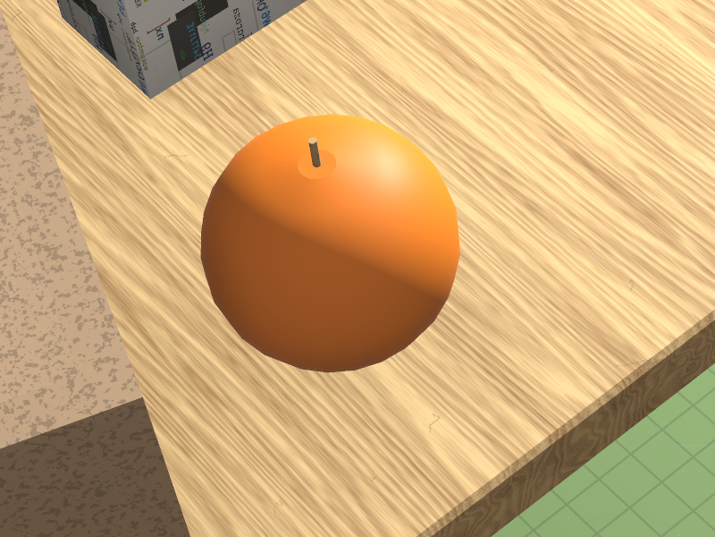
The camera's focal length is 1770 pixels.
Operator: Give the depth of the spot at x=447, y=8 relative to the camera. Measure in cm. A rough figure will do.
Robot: 65 cm
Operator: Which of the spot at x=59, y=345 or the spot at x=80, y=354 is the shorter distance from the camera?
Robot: the spot at x=80, y=354
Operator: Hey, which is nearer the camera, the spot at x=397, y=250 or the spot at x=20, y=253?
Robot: the spot at x=397, y=250
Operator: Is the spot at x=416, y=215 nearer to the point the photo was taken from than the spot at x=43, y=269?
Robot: no
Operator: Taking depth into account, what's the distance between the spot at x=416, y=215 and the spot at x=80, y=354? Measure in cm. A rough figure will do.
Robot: 13 cm
